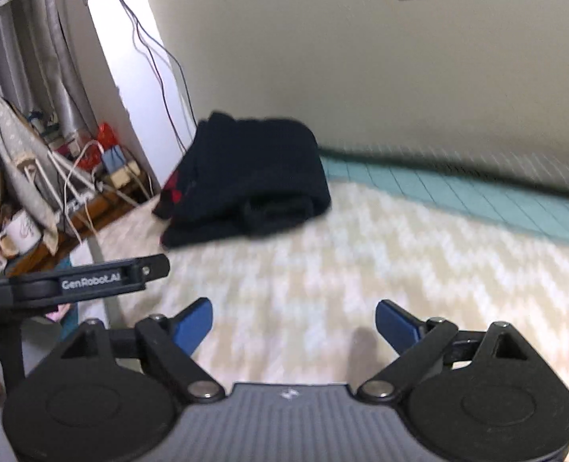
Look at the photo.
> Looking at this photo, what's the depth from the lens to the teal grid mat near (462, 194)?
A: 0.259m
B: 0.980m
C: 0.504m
A
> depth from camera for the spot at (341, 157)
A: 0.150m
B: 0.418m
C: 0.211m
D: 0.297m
B
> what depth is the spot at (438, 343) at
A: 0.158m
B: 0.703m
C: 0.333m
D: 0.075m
D
